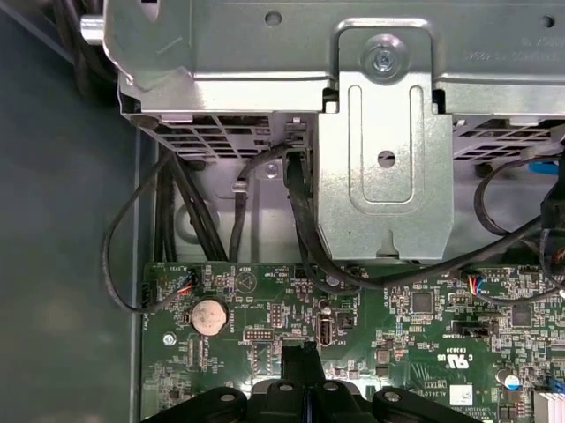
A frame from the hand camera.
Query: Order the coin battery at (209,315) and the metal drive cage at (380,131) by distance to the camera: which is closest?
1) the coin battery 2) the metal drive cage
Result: 2
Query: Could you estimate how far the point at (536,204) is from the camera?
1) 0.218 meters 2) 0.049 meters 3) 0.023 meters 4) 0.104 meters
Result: 1
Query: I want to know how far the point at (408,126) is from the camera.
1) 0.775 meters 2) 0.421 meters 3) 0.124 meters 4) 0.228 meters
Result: 3
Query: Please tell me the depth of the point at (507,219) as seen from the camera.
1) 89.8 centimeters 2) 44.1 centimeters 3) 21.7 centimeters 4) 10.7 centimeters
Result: 3
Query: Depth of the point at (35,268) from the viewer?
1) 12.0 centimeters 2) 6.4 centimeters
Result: 1
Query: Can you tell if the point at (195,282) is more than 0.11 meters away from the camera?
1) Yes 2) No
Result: 1
